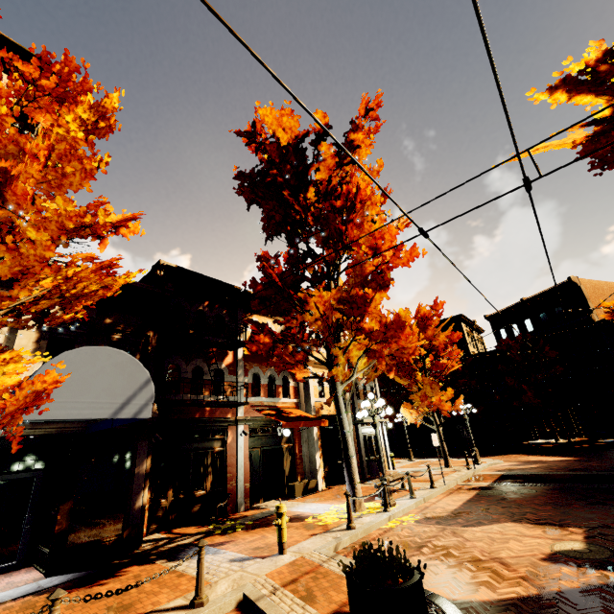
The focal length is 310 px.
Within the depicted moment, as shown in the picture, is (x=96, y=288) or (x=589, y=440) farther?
(x=589, y=440)

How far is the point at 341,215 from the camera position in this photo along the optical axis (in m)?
11.4

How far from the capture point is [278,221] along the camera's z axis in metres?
12.6

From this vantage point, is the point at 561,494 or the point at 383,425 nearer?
the point at 561,494

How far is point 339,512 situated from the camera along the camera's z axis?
1000cm

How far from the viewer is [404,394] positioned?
123 ft

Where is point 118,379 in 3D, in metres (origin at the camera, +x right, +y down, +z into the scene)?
(-3.49, 1.34, 5.69)

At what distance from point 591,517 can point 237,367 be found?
12.2m

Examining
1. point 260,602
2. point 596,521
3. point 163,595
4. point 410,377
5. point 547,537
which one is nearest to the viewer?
point 260,602

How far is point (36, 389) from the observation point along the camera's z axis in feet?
13.9

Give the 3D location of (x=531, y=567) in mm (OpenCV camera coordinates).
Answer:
(4051, 4690, 5527)

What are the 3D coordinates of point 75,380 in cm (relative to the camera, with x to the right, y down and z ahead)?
(-392, 124, 520)

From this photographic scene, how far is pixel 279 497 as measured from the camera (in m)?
14.1

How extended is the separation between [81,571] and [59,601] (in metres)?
4.39

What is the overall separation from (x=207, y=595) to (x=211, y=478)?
22.2 ft

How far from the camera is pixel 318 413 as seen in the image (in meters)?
16.3

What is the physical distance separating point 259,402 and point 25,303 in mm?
10435

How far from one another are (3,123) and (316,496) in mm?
14782

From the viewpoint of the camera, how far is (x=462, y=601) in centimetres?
469

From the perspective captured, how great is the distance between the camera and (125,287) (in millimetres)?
9680

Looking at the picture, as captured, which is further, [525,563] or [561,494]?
[561,494]

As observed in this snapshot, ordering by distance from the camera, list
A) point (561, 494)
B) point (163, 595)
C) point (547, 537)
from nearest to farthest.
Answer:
point (163, 595)
point (547, 537)
point (561, 494)

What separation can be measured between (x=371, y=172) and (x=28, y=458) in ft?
54.3
